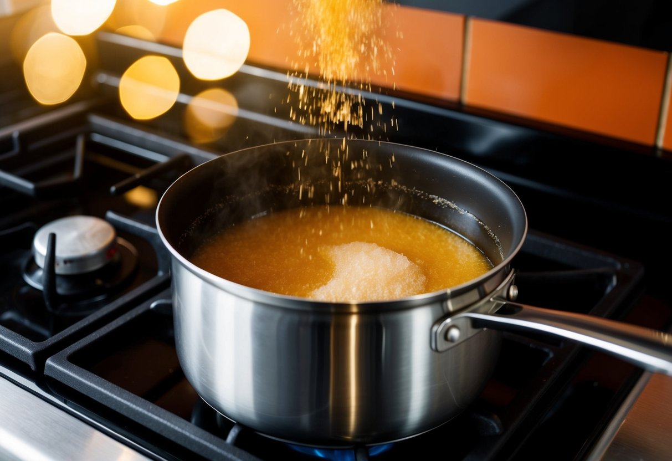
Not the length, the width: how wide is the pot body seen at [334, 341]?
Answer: 167 millimeters
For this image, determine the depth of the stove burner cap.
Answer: 700 millimeters
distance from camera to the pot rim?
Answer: 501 millimeters
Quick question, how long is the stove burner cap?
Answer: 54 millimeters
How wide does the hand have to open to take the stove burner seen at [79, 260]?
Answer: 73 millimeters
